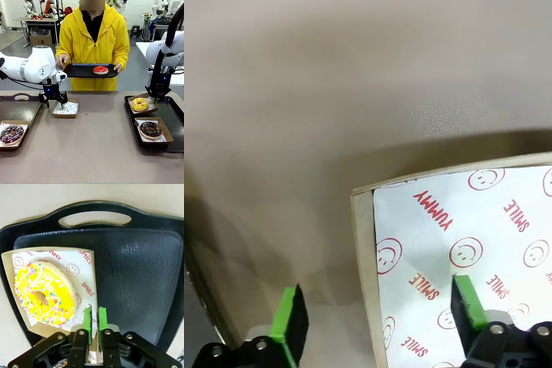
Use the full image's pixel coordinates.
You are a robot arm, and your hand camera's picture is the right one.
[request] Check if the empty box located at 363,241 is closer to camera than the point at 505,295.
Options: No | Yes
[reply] Yes
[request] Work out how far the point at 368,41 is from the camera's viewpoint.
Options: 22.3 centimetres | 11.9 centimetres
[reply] 11.9 centimetres
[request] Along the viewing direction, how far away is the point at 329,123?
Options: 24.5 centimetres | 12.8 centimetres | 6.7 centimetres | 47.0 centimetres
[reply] 12.8 centimetres
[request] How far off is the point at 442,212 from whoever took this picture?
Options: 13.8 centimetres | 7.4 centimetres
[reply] 13.8 centimetres
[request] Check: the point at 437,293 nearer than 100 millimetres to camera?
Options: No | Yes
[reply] No
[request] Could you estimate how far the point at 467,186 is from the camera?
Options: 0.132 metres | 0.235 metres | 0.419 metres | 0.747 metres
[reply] 0.132 metres
